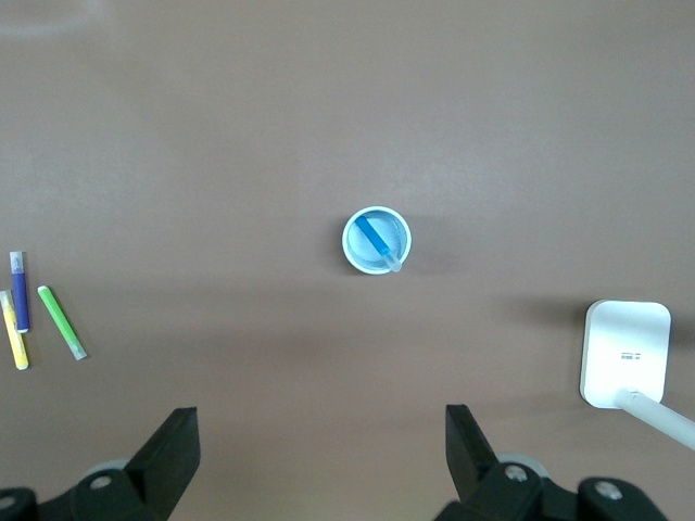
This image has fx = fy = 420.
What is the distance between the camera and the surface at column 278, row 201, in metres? It's 0.650m away.
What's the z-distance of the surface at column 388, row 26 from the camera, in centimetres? 61.9cm, roughly.
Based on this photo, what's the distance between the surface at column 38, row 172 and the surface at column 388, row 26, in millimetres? I'd say 589mm.
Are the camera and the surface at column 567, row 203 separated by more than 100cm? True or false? false
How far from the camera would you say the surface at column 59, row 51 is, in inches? I'd say 25.2in.
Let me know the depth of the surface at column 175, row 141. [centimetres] 64.7cm from the camera.
